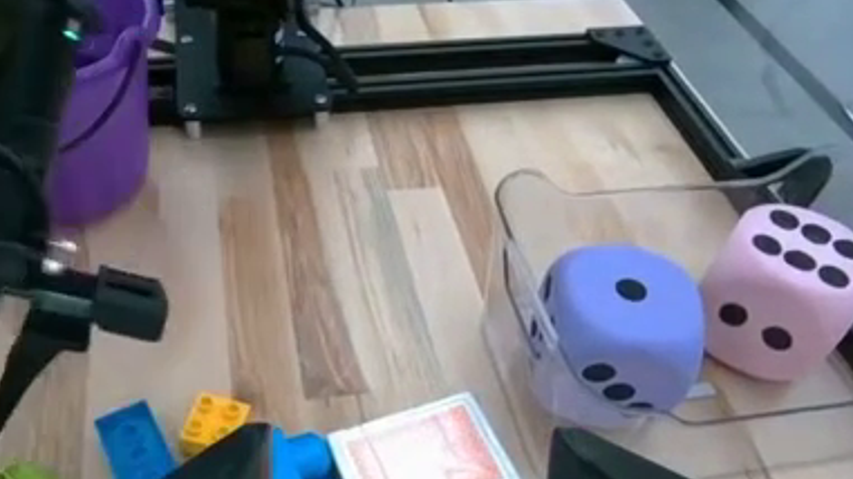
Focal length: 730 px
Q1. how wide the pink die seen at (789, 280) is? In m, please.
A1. Looks like 0.083 meters.

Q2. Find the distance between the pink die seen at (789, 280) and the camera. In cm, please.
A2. The camera is 41.2 centimeters from the pink die seen at (789, 280).

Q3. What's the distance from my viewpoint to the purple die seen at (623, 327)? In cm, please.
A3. I'd say 38.0 centimeters.

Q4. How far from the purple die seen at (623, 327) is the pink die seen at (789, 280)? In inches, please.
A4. Around 4.5 inches, point to point.

